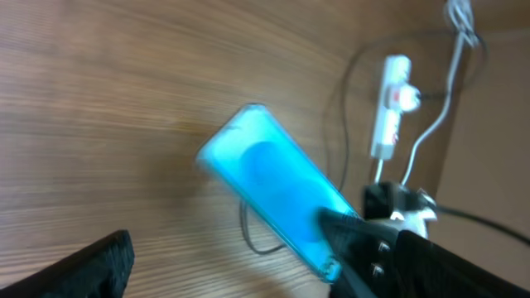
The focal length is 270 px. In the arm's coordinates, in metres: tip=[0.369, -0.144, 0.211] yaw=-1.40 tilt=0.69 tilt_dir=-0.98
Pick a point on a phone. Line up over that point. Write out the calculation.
Phone: pixel (251, 154)
Where the gripper would land: (131, 147)
Gap right in the image ≈ 0.060 m
Gap up in the image ≈ 0.009 m, ignoring height (the point only appears below the landing spot because of the viewpoint)
Image right, in the arm's axes = (cos(yaw), sin(yaw)) = (cos(-1.40), sin(-1.40)) = (0.170, -0.985)
Image up, in the arm's axes = (-sin(yaw), cos(yaw)) = (0.985, 0.170)
Move = gap right × image right + gap up × image up = 0.060 × (0.170, -0.985) + 0.009 × (0.985, 0.170) = (0.019, -0.058) m
New position = tip + move = (0.369, -0.144) + (0.019, -0.058) = (0.388, -0.202) m
Distance to move = √(0.019² + (-0.058)²) = 0.061 m
Lined up before the move (within 0.02 m)? 0.061 ≥ 0.02, so no
